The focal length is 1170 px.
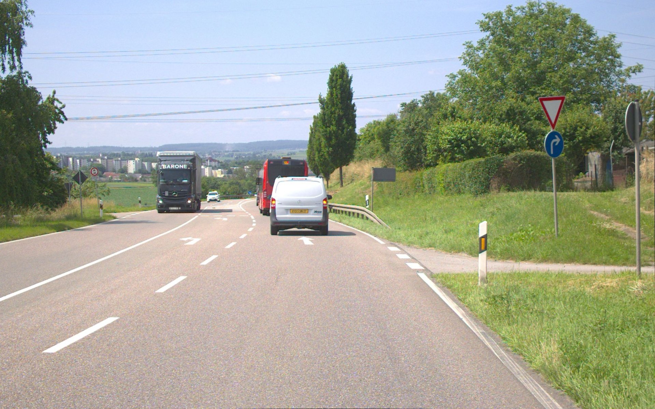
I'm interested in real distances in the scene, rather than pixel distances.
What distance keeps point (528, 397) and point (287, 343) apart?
11.5 feet

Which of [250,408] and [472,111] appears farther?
[472,111]

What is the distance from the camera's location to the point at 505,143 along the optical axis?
58.3 m

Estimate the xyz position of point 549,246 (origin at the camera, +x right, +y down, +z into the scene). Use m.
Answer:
(4.85, 1.01, 25.31)

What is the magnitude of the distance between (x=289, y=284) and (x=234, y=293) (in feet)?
5.68

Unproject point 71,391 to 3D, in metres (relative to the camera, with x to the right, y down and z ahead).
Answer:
(-1.90, 1.41, 8.73)

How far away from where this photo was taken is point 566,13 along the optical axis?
7560 centimetres

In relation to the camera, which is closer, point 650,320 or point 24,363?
point 24,363

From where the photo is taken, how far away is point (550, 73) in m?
75.4

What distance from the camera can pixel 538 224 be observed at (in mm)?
28515

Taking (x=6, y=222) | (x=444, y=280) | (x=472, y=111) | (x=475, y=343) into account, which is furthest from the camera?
(x=472, y=111)

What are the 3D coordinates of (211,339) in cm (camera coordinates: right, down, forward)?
(-115, 140, 1182)

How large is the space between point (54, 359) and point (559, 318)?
17.4 ft

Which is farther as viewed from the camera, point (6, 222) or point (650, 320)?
point (6, 222)

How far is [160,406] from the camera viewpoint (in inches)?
324

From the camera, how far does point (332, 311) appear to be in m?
14.6

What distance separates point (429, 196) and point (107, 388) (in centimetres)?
5117

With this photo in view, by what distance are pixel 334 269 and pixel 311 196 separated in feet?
47.0

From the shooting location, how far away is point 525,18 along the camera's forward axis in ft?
252

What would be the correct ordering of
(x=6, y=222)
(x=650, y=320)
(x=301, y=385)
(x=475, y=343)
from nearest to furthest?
1. (x=301, y=385)
2. (x=475, y=343)
3. (x=650, y=320)
4. (x=6, y=222)

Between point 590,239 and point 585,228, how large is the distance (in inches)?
60.3

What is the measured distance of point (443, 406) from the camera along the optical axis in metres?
8.31

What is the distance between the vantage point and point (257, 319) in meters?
13.8
